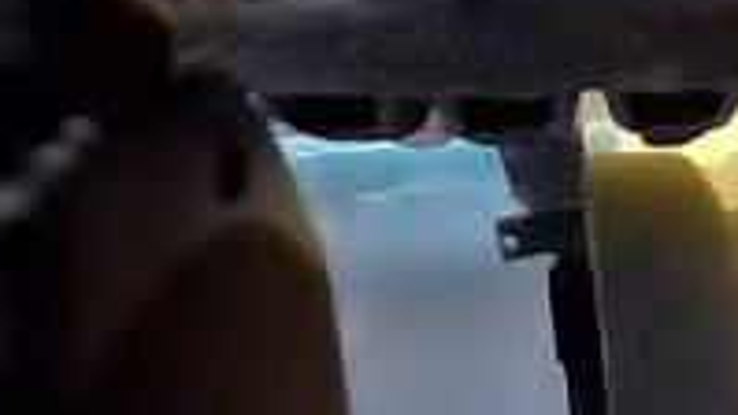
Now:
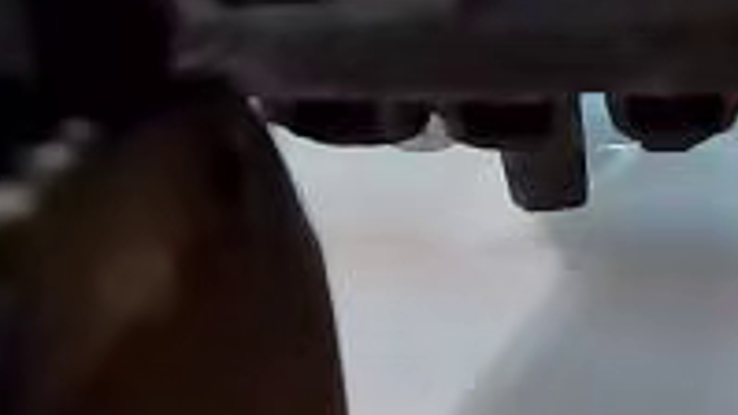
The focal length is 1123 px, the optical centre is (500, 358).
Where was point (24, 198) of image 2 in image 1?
on the gripper
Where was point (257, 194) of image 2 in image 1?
on the gripper
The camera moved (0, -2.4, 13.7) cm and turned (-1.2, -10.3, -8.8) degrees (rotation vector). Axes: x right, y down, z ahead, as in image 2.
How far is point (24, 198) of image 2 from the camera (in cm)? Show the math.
Same point in image 1: it moves with the camera, so can't triangulate
Depth ≈ 4.4 cm
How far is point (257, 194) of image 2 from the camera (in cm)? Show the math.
Same point in image 1: it moves with the camera, so can't triangulate
Depth ≈ 6.3 cm
